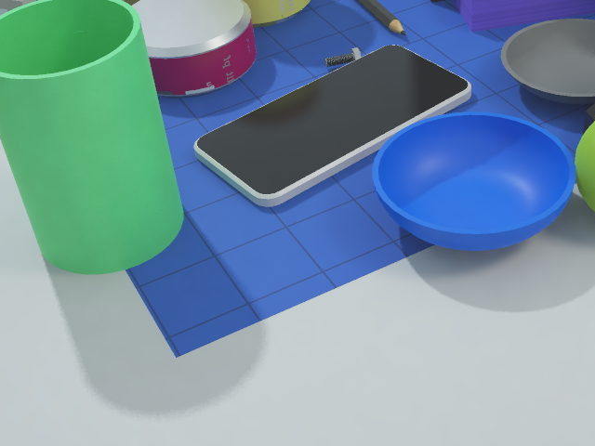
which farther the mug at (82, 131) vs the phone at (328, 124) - the phone
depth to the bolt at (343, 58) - 602 millimeters
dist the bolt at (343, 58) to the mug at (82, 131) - 221 millimeters
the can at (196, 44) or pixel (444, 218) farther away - the can at (196, 44)
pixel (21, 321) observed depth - 461 millimeters
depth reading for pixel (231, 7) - 605 millimeters
